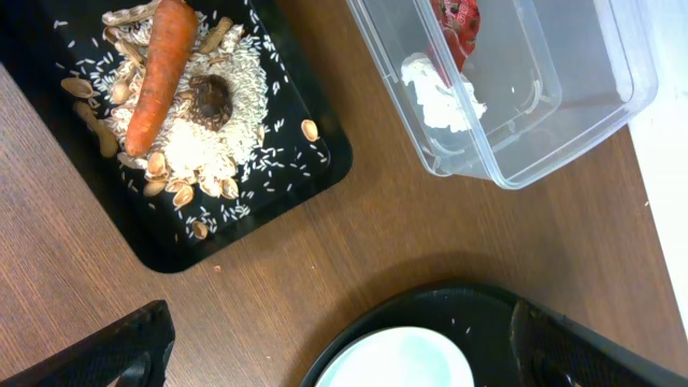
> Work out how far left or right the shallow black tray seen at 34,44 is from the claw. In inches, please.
left: 9.1
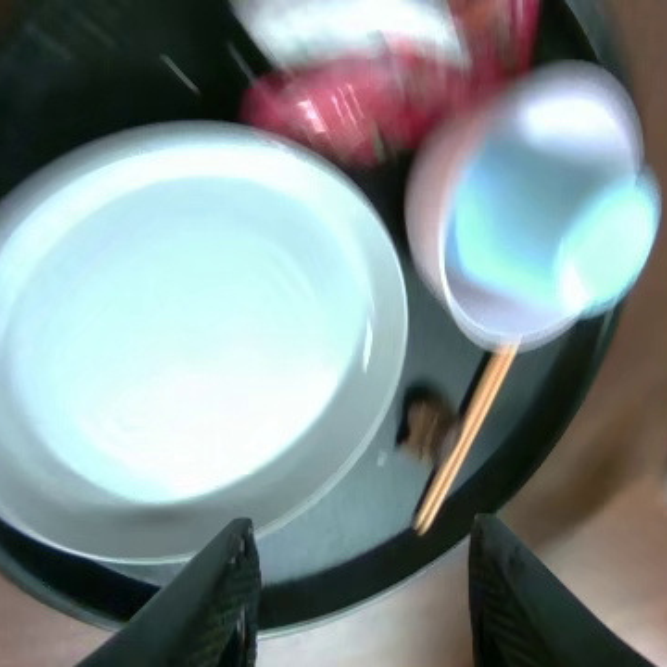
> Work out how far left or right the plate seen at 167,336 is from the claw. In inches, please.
left: 3.2
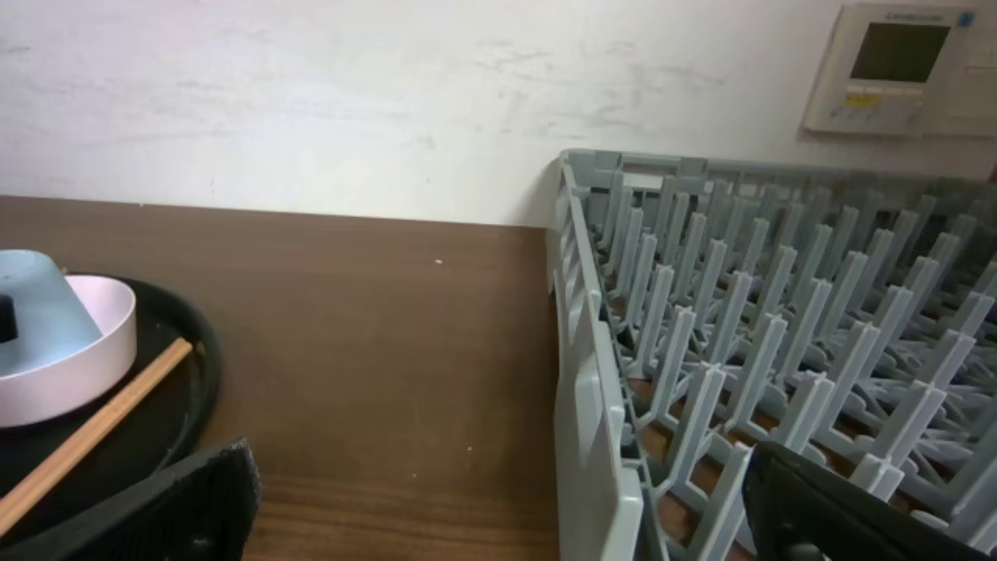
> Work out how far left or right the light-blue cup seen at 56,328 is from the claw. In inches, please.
left: 10.5
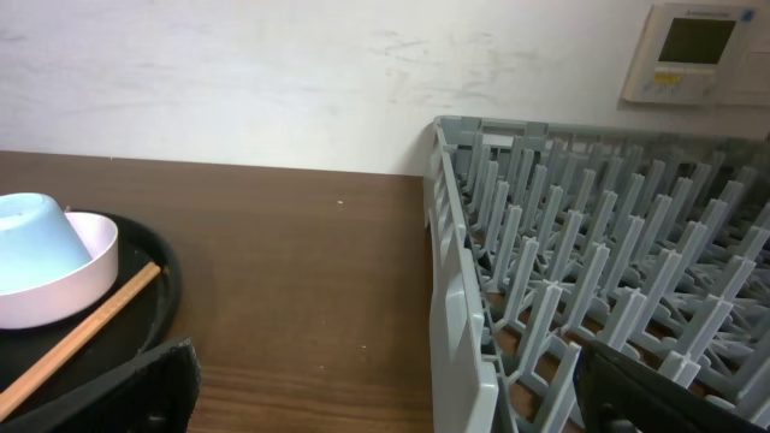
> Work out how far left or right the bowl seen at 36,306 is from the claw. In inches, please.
left: 10.5
